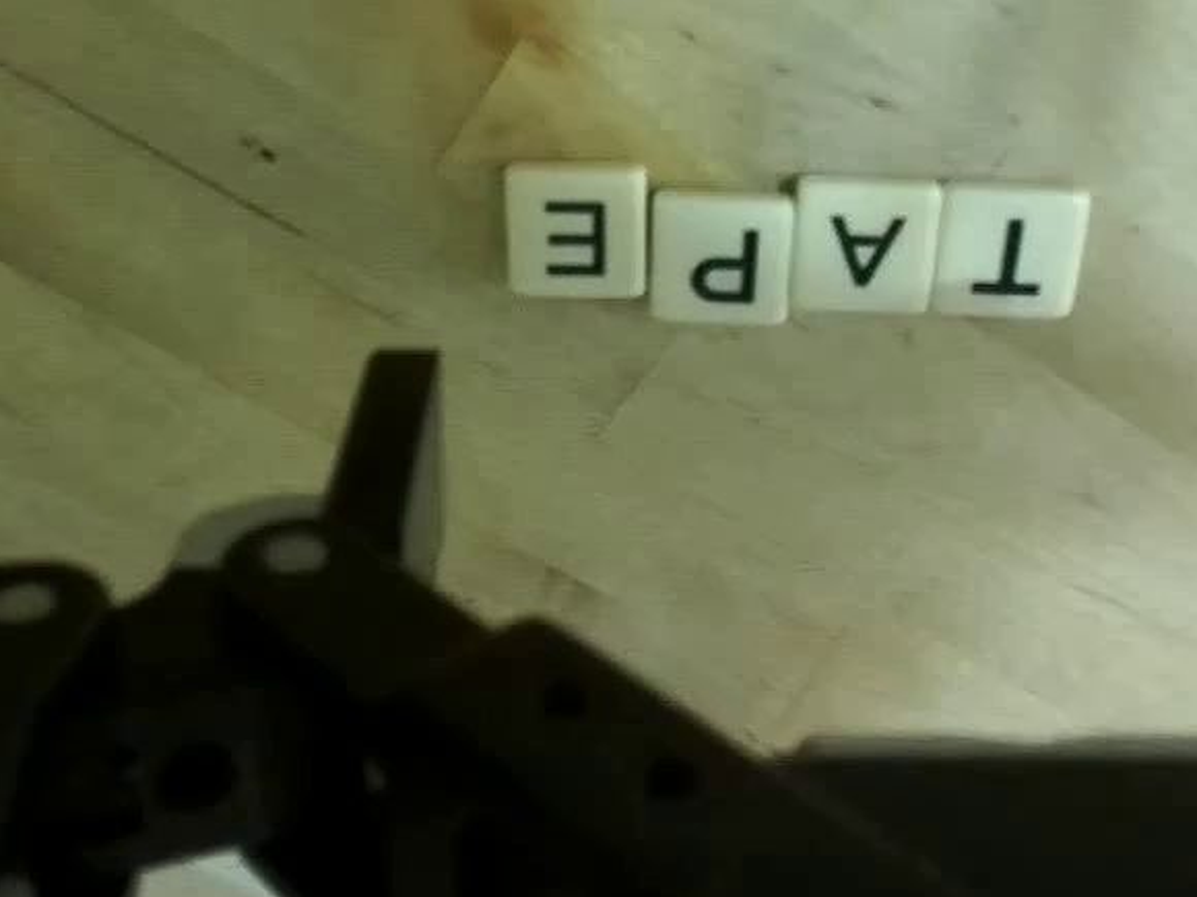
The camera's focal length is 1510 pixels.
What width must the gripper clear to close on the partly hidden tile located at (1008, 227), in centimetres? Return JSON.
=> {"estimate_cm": 1.9}
